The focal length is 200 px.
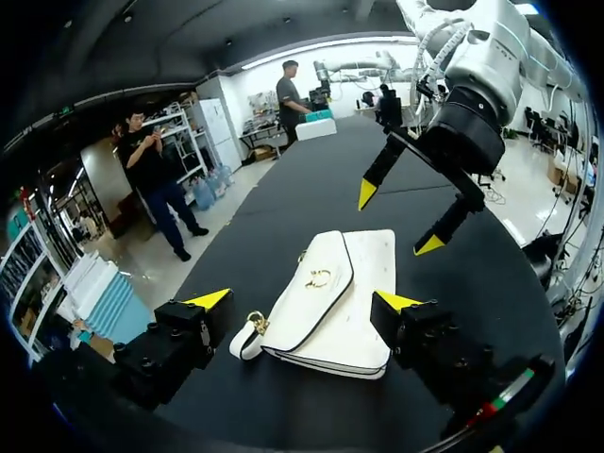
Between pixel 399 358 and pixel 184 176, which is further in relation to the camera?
pixel 184 176

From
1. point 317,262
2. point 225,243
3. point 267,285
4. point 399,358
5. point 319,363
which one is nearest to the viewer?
point 399,358

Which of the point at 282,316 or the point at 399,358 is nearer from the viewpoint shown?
the point at 399,358

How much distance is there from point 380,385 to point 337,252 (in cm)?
18.5

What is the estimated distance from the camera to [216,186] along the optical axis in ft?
11.84

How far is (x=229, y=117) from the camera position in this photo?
4.61 m

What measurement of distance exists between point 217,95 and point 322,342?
6047 millimetres

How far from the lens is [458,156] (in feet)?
0.44

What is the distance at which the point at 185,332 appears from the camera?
0.06 metres

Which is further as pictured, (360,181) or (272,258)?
(360,181)

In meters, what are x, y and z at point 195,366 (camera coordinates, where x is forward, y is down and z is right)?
(0.057, 0.057, -0.043)

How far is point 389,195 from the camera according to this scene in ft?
1.54

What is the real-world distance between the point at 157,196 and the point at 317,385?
2124 mm

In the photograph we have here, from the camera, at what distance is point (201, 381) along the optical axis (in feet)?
0.62

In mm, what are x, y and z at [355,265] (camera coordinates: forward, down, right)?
(243, 52, 68)

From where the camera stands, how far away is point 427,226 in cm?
34.2

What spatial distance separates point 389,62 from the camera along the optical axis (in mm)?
1006

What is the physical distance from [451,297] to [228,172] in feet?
14.34

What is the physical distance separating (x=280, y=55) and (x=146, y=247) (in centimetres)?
555.9

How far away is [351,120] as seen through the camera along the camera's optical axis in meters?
1.99

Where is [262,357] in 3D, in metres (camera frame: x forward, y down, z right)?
(0.219, 0.176, -0.052)

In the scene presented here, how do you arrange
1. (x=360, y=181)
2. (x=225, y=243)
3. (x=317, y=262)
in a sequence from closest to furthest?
(x=317, y=262) → (x=225, y=243) → (x=360, y=181)

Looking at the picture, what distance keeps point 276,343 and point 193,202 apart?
427.6 centimetres
